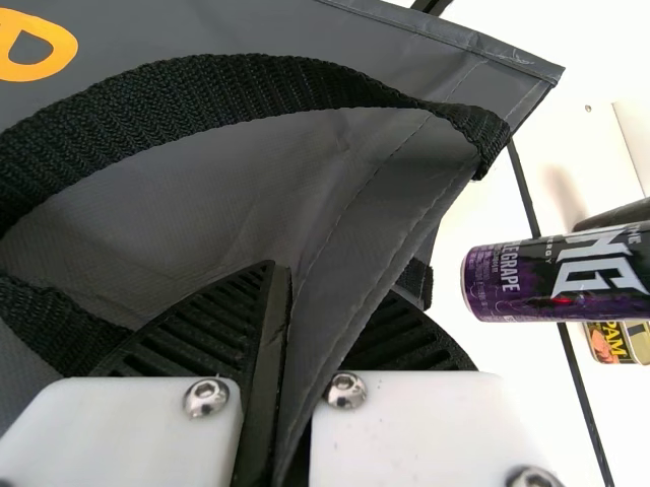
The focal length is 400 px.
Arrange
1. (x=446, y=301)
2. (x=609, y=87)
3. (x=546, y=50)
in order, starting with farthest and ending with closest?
(x=609, y=87)
(x=546, y=50)
(x=446, y=301)

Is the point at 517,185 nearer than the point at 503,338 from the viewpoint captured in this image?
No

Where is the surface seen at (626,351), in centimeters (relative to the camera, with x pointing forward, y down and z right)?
(47.1, 13.8, 36.2)

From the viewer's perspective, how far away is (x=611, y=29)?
50.5 centimetres

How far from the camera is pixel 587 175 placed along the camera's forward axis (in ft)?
1.98

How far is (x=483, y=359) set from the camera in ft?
1.39

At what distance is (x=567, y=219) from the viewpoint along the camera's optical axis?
553 millimetres

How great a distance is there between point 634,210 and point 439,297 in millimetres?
280

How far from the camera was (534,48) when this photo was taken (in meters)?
0.51

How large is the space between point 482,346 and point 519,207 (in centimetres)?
19.8

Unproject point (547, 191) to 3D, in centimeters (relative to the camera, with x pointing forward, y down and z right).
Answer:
(55.0, -6.4, 31.2)

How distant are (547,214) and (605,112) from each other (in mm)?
298

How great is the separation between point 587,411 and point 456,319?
0.713 feet

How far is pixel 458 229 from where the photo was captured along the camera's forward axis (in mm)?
459

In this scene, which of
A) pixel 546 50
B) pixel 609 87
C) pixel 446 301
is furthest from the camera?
pixel 609 87

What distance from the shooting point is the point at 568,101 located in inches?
24.99

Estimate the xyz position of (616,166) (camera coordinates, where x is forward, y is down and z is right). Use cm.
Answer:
(64.7, -11.6, 48.2)

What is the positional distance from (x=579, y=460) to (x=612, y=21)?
52.8 cm

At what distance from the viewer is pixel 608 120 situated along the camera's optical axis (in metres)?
0.68

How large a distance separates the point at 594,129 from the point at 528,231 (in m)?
0.29

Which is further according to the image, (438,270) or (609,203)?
(609,203)

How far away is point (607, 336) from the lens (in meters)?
0.48
